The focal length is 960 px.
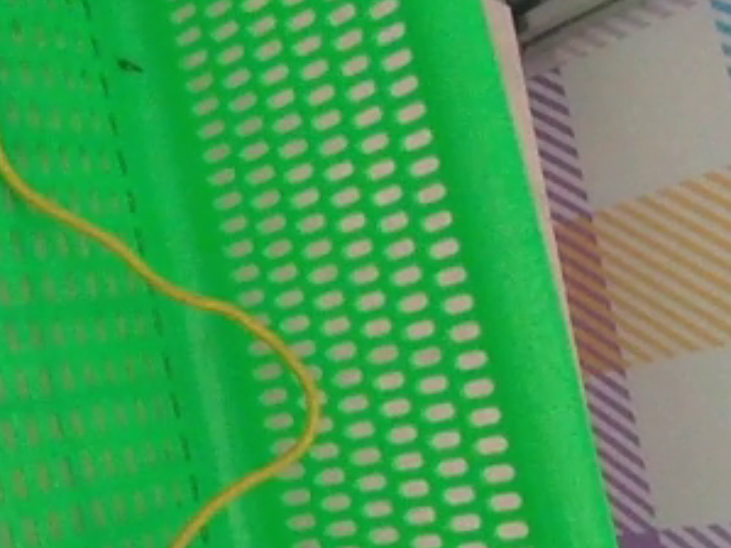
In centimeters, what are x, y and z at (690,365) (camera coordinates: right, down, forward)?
(16.8, 4.8, 50.0)

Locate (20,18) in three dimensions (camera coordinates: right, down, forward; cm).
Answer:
(-9.3, -6.9, 26.2)

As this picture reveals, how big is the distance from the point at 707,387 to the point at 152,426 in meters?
0.333

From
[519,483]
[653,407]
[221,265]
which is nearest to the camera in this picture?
[519,483]

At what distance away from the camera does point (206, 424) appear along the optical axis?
26.9cm

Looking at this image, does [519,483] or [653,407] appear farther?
[653,407]

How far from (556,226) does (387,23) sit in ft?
1.046

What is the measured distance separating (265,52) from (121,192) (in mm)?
56

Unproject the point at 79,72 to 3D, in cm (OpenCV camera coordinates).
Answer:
(-8.0, -5.6, 27.2)

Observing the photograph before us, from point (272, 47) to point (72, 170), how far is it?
6.5cm

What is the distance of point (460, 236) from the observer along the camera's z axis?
0.246 metres

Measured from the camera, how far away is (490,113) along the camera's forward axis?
0.247 m

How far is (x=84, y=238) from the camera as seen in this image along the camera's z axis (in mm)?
257

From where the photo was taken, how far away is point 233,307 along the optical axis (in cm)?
26.0

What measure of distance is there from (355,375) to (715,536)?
1.007 feet

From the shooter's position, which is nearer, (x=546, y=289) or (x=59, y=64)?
(x=546, y=289)

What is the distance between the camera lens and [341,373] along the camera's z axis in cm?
26.2

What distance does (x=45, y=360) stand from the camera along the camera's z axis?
238 millimetres

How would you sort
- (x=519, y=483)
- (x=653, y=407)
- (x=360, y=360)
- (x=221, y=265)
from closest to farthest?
(x=519, y=483)
(x=360, y=360)
(x=221, y=265)
(x=653, y=407)

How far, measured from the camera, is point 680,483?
0.499 metres

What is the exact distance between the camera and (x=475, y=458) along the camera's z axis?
243 mm

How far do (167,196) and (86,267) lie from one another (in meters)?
0.038

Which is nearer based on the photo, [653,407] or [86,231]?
[86,231]
